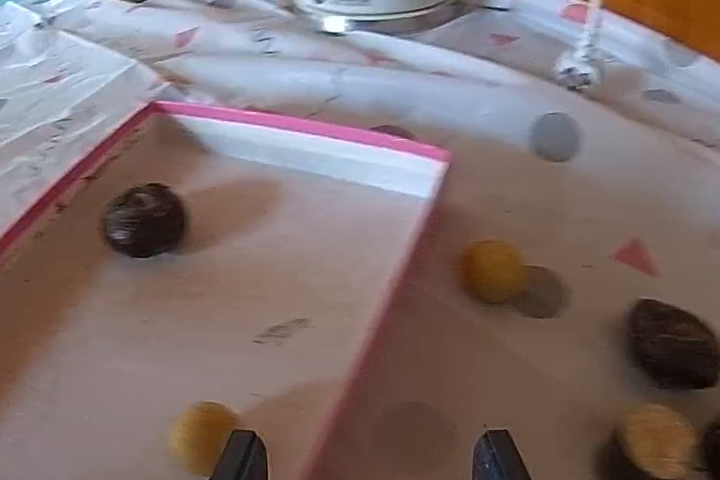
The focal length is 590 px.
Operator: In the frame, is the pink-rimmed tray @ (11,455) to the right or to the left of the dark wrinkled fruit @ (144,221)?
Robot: left
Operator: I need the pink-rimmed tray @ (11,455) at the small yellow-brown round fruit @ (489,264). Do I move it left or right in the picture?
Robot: right
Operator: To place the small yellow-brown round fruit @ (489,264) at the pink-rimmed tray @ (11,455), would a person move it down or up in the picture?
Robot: down
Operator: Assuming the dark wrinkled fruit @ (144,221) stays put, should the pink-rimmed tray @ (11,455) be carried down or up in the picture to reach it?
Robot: up
